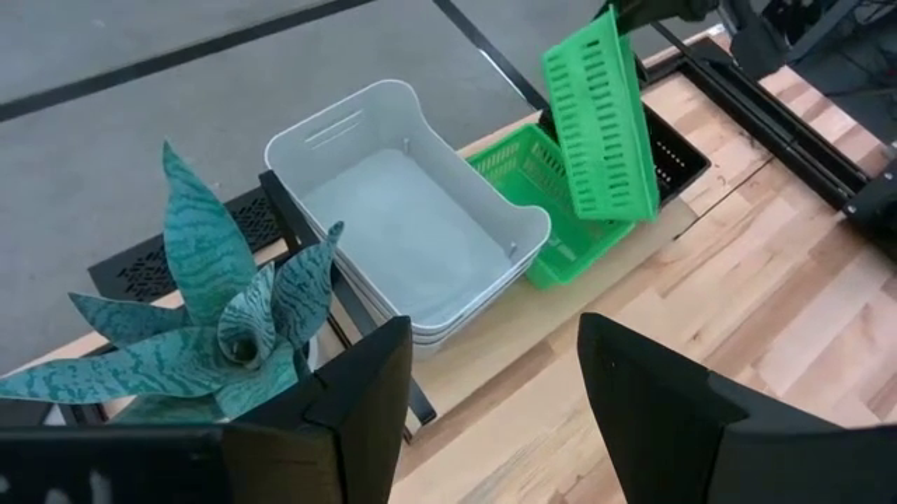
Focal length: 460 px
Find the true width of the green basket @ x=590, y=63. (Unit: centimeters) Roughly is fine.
approximately 7 centimeters

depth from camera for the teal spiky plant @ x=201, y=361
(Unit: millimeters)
approximately 295 millimeters

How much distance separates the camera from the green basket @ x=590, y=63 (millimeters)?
approximately 349 millimeters

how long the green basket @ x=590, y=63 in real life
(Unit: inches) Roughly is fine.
approximately 6 inches

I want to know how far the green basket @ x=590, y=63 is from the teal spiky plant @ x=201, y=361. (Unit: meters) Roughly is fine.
approximately 0.35 meters

